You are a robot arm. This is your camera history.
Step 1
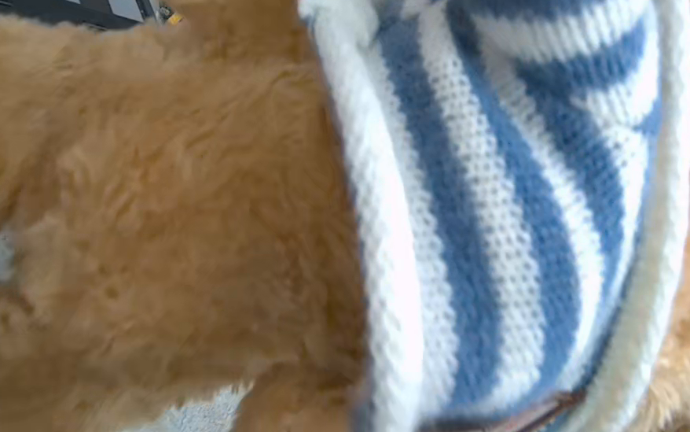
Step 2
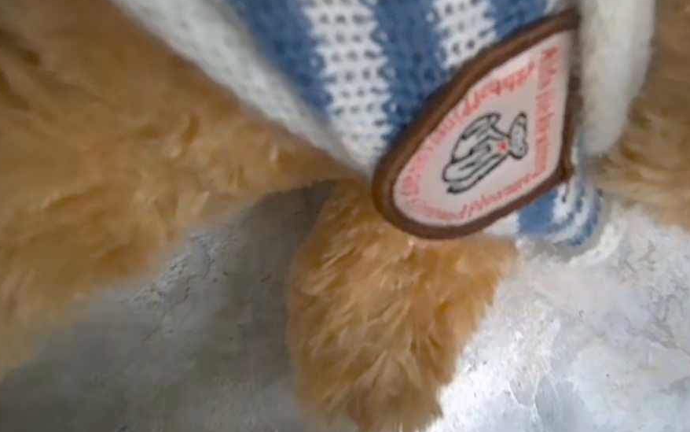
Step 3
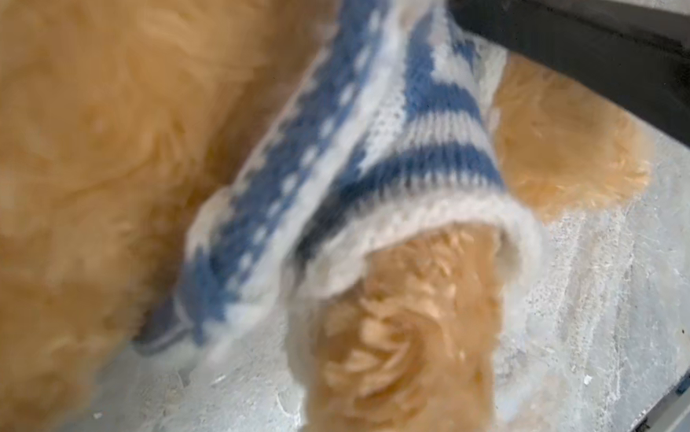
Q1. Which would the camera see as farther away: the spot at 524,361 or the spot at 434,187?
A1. My answer is the spot at 524,361.

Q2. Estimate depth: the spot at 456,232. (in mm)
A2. Estimated at 80 mm.

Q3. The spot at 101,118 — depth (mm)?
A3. Around 77 mm.

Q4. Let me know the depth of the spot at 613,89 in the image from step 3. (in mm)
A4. Close to 110 mm.

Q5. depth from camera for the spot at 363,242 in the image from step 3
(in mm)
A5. I'd estimate 77 mm.

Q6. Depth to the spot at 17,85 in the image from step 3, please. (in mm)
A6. 73 mm.

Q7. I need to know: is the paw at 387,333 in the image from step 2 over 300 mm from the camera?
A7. nope

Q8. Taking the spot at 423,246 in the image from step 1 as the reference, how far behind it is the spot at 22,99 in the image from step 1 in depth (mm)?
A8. 30 mm, approximately.

